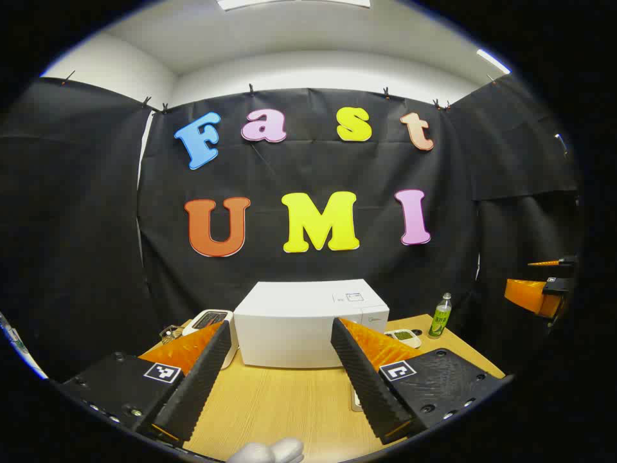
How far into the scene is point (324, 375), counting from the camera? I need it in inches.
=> From where the picture was taken, point (324, 375) is about 18.3 inches away.
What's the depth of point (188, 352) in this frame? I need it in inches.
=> From the lens, point (188, 352) is about 3.3 inches away.
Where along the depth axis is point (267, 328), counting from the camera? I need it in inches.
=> The image puts point (267, 328) at a depth of 18.3 inches.
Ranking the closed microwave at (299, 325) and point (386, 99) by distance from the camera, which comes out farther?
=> Measured from the camera, the farther of the closed microwave at (299, 325) and point (386, 99) is point (386, 99).
